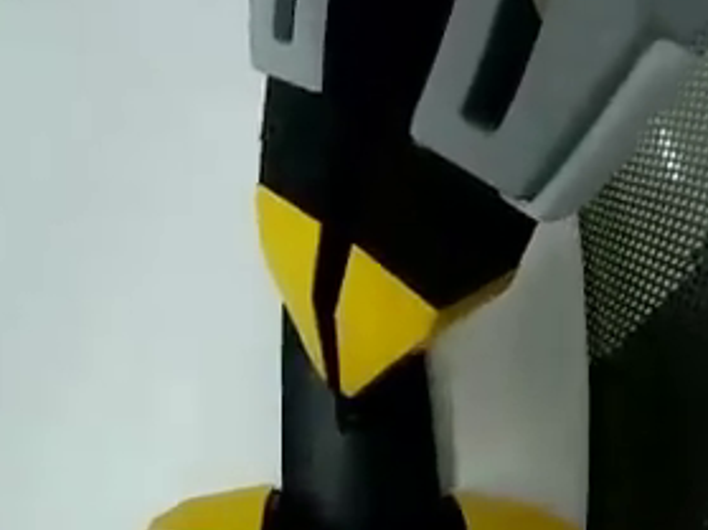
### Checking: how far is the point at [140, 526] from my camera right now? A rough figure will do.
5 in

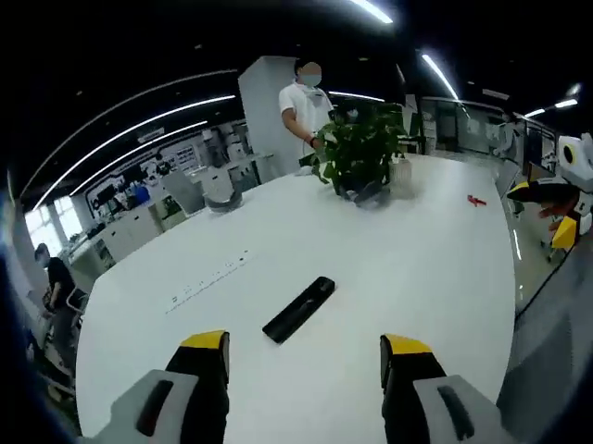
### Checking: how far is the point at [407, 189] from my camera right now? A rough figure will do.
24 in

